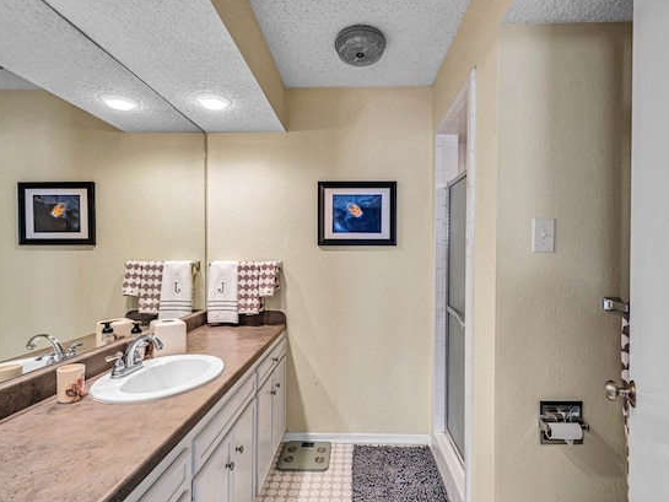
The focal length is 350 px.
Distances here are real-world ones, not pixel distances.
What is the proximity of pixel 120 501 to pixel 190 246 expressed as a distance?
1603 millimetres

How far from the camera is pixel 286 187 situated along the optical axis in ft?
7.61

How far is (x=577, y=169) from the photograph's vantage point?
3.80 ft

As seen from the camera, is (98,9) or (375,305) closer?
(98,9)

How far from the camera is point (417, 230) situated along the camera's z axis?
7.38ft

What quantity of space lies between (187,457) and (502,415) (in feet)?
3.43

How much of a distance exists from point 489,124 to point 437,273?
3.65ft

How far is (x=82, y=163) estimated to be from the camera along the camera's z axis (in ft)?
4.74

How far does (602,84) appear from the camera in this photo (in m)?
1.15

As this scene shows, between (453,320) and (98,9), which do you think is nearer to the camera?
(98,9)

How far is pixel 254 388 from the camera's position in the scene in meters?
1.70

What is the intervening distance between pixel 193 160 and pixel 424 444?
236 centimetres

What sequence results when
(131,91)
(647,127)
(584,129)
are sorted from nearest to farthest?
1. (647,127)
2. (584,129)
3. (131,91)

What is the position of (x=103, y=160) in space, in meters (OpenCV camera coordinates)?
(-0.99, -0.39, 1.55)

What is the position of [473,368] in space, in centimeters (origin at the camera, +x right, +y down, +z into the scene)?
(58, 49, 142)

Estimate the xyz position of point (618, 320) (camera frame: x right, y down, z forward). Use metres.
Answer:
(0.98, 0.24, 1.16)

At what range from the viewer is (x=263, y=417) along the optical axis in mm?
1812

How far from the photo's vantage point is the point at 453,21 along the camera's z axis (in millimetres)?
1624

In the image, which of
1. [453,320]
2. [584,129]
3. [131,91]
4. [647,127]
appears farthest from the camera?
[453,320]

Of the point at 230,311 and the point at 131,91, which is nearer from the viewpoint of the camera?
the point at 131,91

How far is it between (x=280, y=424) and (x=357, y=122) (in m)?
1.98

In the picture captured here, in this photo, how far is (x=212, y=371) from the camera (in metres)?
1.39

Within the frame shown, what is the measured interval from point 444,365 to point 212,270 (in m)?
1.60
